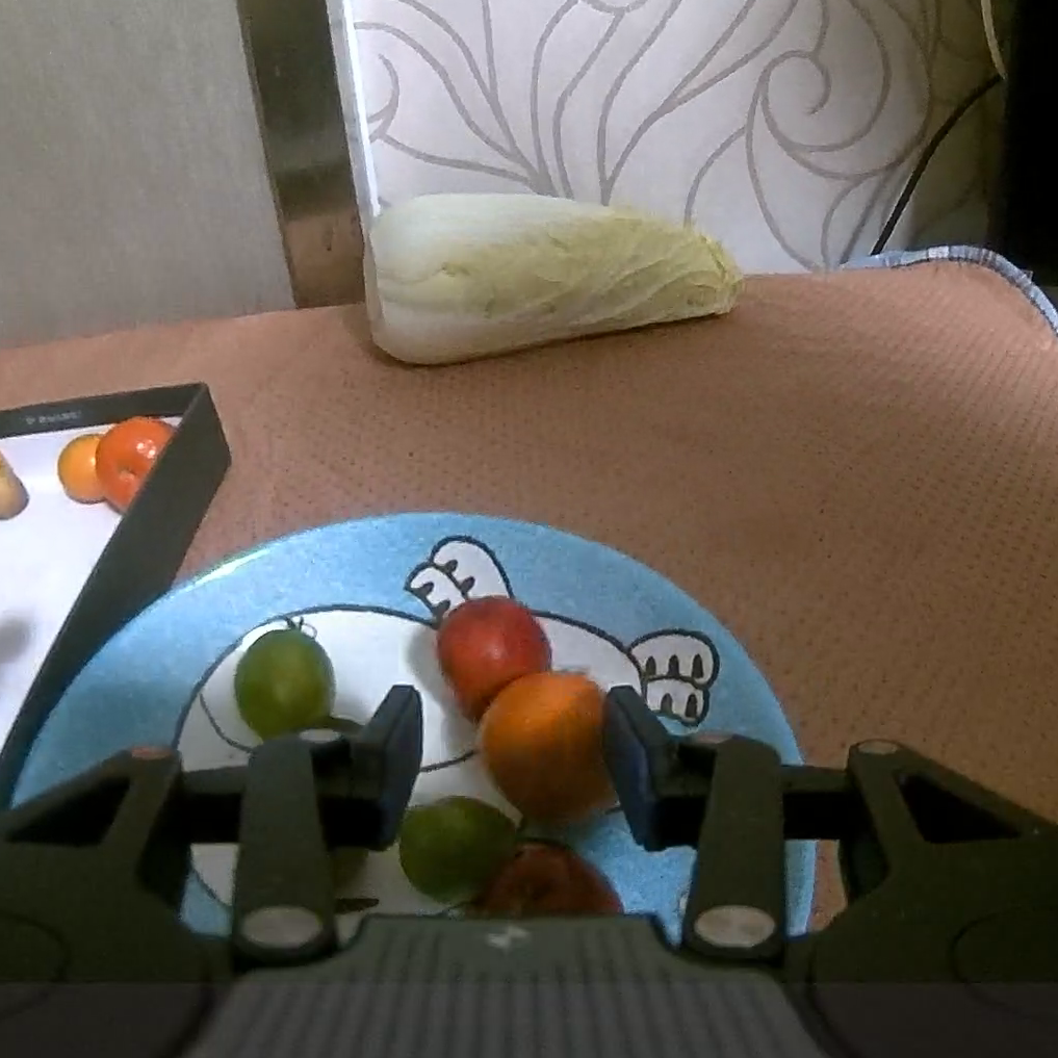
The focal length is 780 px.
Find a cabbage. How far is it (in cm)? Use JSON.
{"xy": [466, 277], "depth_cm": 34.6}
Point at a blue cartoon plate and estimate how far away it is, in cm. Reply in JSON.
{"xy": [368, 587], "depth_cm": 24.4}
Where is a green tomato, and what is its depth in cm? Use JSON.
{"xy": [287, 681], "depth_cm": 20.6}
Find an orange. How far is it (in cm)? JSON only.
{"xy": [79, 480], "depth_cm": 30.5}
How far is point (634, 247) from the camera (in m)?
0.37
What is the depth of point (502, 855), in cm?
16.5
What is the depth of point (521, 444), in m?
0.33
